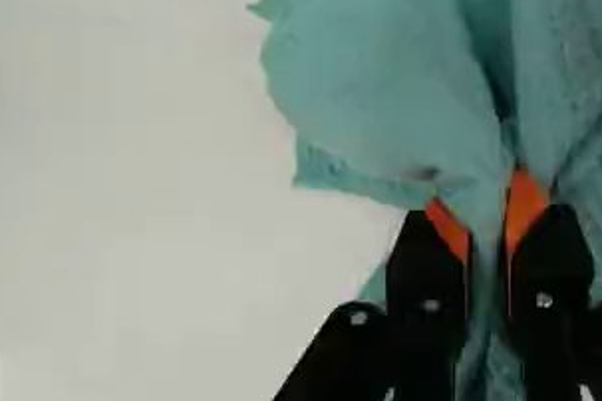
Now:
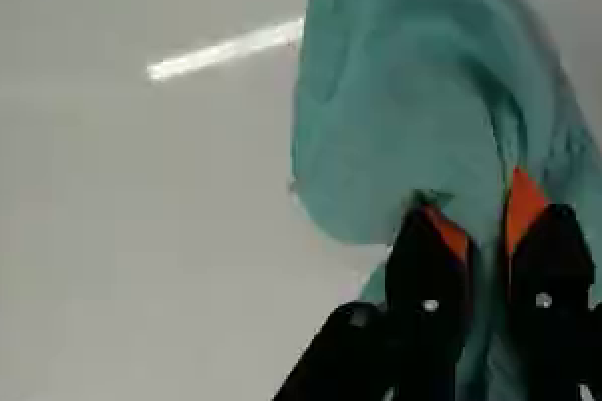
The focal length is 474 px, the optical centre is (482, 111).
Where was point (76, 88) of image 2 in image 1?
[214, 33]
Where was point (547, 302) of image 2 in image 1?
on the gripper
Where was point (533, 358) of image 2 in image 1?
on the gripper
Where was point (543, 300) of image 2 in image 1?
on the gripper
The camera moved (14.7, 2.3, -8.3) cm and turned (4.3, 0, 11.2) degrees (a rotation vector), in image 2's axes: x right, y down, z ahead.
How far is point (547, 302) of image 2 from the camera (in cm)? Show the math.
In image 1: it moves with the camera, so can't triangulate
Depth by eye ≈ 12.4 cm
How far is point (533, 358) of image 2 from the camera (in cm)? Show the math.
In image 1: it moves with the camera, so can't triangulate
Depth by eye ≈ 11.2 cm
